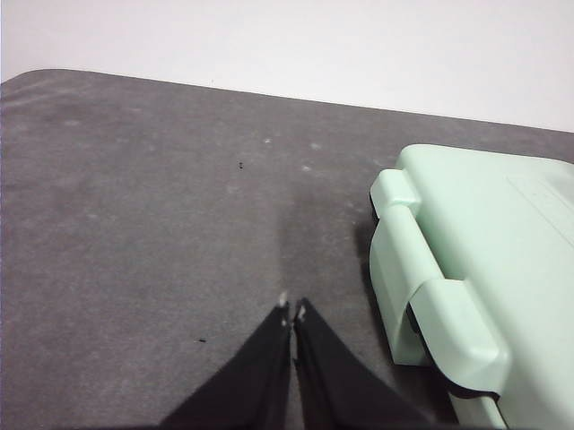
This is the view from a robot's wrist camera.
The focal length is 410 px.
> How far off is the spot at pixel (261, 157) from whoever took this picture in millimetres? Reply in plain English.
The distance between the lens and the spot at pixel (261, 157) is 486 mm.
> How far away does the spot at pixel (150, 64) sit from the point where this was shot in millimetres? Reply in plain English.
From the lens, the spot at pixel (150, 64) is about 666 mm away.
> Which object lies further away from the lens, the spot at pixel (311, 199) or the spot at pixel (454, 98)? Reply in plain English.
Given the spot at pixel (311, 199) and the spot at pixel (454, 98), the farther one from the lens is the spot at pixel (454, 98).
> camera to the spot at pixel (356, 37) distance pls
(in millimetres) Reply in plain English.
In this image, the depth of the spot at pixel (356, 37) is roughly 655 mm.
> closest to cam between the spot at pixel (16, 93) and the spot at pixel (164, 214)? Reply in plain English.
Of the spot at pixel (16, 93) and the spot at pixel (164, 214), the camera is closer to the spot at pixel (164, 214).
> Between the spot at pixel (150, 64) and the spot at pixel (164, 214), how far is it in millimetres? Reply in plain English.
The 3D distance between the spot at pixel (164, 214) and the spot at pixel (150, 64) comes to 413 mm.
